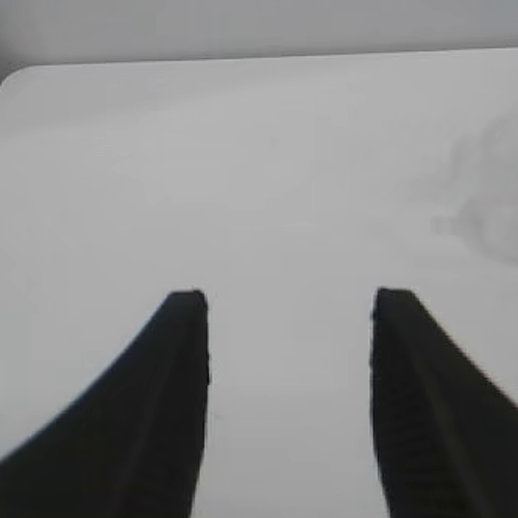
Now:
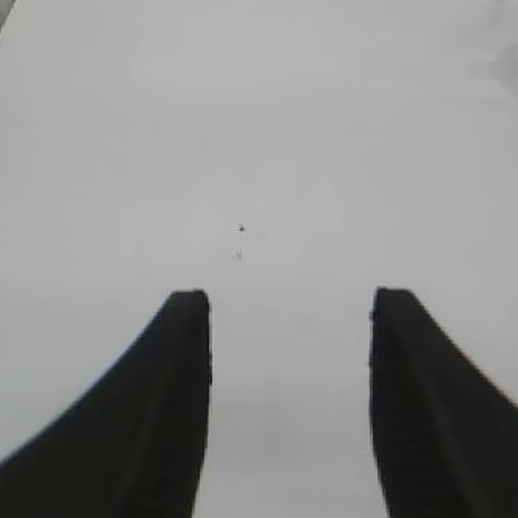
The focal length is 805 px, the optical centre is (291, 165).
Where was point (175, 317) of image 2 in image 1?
on the gripper
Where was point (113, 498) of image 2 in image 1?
on the gripper
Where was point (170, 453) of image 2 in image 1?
on the gripper
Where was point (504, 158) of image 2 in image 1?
[469, 322]
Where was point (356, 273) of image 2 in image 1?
[314, 457]
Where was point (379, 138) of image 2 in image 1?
[338, 299]
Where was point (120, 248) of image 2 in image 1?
hidden
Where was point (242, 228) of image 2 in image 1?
hidden
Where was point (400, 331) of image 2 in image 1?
on the gripper
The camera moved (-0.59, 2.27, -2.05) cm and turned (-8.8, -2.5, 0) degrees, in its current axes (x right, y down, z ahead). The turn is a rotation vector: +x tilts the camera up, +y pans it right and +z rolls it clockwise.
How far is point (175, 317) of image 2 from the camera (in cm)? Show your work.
Match in image 1: it moves with the camera, so can't triangulate
Depth: about 10.8 cm
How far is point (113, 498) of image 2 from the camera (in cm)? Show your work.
Match in image 1: it moves with the camera, so can't triangulate
Depth: about 6.9 cm
